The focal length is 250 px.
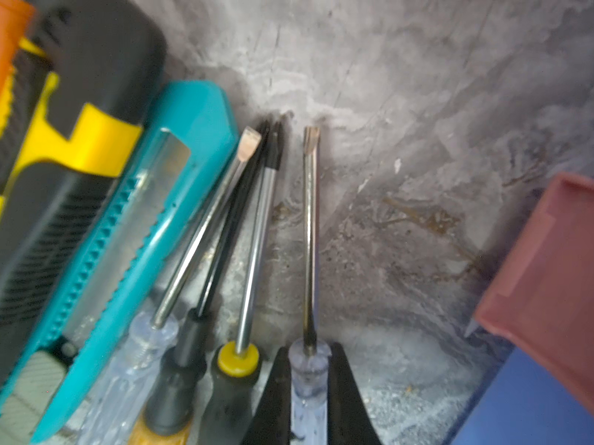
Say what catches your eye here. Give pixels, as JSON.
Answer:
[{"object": "clear-handled screwdriver", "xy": [309, 231]}]

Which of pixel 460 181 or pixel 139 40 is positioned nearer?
pixel 139 40

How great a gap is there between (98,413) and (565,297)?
0.162 meters

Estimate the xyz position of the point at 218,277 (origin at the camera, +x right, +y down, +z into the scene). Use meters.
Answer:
(-0.027, 0.018, 0.087)

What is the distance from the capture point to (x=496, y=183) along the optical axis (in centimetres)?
7.8

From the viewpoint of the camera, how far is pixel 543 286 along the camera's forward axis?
0.071 meters

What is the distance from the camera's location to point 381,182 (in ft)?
0.260

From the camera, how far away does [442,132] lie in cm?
7.4

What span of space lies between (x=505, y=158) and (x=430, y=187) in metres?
0.024

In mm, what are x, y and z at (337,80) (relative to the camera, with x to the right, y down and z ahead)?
(12, -39, 72)

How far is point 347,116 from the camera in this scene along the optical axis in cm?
7.4

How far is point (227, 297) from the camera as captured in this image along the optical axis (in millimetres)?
94

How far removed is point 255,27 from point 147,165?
4.8 cm

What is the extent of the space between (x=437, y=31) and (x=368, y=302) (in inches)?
3.24

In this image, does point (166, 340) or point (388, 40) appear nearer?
point (388, 40)

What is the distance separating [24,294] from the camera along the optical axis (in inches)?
2.80

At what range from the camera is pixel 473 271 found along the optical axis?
86mm
